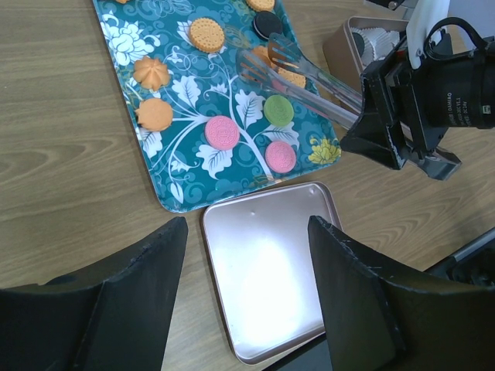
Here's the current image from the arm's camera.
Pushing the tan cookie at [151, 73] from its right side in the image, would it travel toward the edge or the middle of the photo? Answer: the edge
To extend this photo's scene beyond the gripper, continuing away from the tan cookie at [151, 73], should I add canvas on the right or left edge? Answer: right
